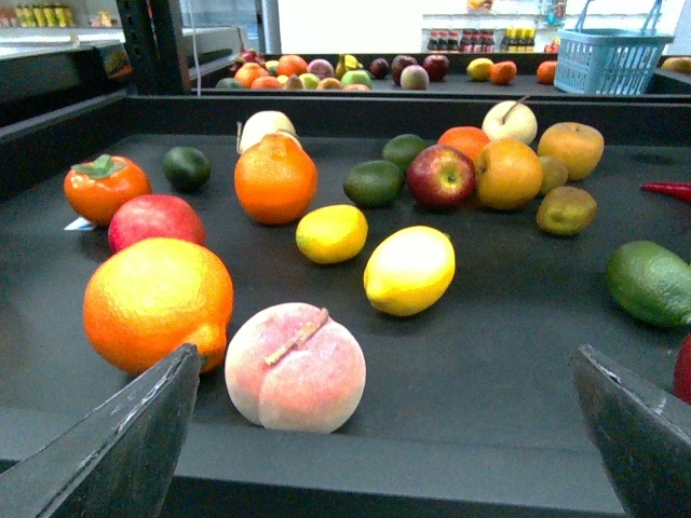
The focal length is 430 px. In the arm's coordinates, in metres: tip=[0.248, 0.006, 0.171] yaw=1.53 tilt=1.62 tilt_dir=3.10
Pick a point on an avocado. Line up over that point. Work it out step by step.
Avocado: pixel (651, 283)
Going straight down, the gripper lands: below the picture
Error right in the picture: about 0.240 m
Error up in the picture: about 0.225 m
Picture right, in the arm's axes = (cos(yaw), sin(yaw)) = (cos(1.53), sin(1.53)) = (0.041, 0.999)
Picture up, in the arm's axes = (-sin(yaw), cos(yaw)) = (-0.999, 0.041)
Move = error right * picture right + error up * picture up = 0.240 * (0.041, 0.999) + 0.225 * (-0.999, 0.041) = (-0.215, 0.249) m
New position = tip + move = (0.248, 0.006) + (-0.215, 0.249) = (0.033, 0.255) m
Distance to move = sqrt((-0.215)^2 + 0.249^2) = 0.329 m
Lined up before the move (within 0.02 m)? 0.329 >= 0.02, so no
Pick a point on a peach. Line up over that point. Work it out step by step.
Peach: pixel (295, 367)
Going straight down, the gripper lands: below the picture
Error right in the picture: about -0.037 m
Error up in the picture: about 0.104 m
Picture right, in the arm's axes = (cos(yaw), sin(yaw)) = (cos(1.53), sin(1.53)) = (0.041, 0.999)
Picture up, in the arm's axes = (-sin(yaw), cos(yaw)) = (-0.999, 0.041)
Move = error right * picture right + error up * picture up = -0.037 * (0.041, 0.999) + 0.104 * (-0.999, 0.041) = (-0.105, -0.033) m
New position = tip + move = (0.248, 0.006) + (-0.105, -0.033) = (0.143, -0.027) m
Distance to move = sqrt((-0.105)^2 + (-0.033)^2) = 0.110 m
Lined up before the move (within 0.02 m)? 0.110 >= 0.02, so no
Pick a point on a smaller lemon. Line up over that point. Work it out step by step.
Smaller lemon: pixel (332, 233)
Going straight down, the gripper lands: below the picture
Error right in the picture: about -0.025 m
Error up in the picture: about 0.314 m
Picture right, in the arm's axes = (cos(yaw), sin(yaw)) = (cos(1.53), sin(1.53)) = (0.041, 0.999)
Picture up, in the arm's axes = (-sin(yaw), cos(yaw)) = (-0.999, 0.041)
Move = error right * picture right + error up * picture up = -0.025 * (0.041, 0.999) + 0.314 * (-0.999, 0.041) = (-0.315, -0.012) m
New position = tip + move = (0.248, 0.006) + (-0.315, -0.012) = (-0.067, -0.006) m
Distance to move = sqrt((-0.315)^2 + (-0.012)^2) = 0.315 m
Lined up before the move (within 0.02 m)? 0.315 >= 0.02, so no
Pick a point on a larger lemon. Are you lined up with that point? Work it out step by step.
Larger lemon: pixel (409, 270)
Going straight down, the gripper lands: below the picture
Error right in the picture: about 0.041 m
Error up in the picture: about 0.230 m
Picture right, in the arm's axes = (cos(yaw), sin(yaw)) = (cos(1.53), sin(1.53)) = (0.041, 0.999)
Picture up, in the arm's axes = (-sin(yaw), cos(yaw)) = (-0.999, 0.041)
Move = error right * picture right + error up * picture up = 0.041 * (0.041, 0.999) + 0.230 * (-0.999, 0.041) = (-0.228, 0.050) m
New position = tip + move = (0.248, 0.006) + (-0.228, 0.050) = (0.020, 0.056) m
Distance to move = sqrt((-0.228)^2 + 0.050^2) = 0.233 m
Lined up (within 0.02 m)? 0.233 >= 0.02, so no
